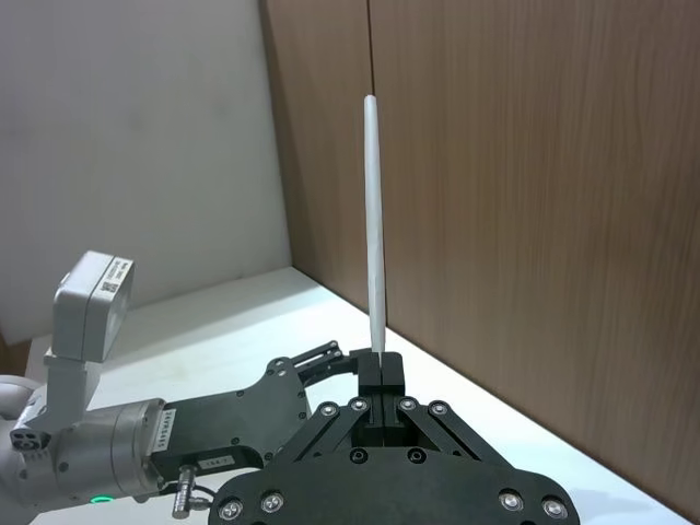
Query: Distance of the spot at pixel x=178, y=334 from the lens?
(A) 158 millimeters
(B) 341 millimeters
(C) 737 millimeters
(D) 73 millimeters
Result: (C)
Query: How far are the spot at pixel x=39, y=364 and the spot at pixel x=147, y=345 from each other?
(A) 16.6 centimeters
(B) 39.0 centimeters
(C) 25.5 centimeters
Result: (A)
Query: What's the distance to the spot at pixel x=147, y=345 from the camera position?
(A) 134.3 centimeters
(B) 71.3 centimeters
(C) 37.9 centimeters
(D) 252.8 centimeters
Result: (B)
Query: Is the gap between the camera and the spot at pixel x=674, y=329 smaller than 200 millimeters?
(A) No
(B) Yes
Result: (A)
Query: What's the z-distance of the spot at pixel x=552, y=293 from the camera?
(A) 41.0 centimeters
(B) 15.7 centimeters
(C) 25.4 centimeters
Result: (A)
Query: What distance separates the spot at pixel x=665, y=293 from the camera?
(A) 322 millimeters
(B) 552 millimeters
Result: (A)
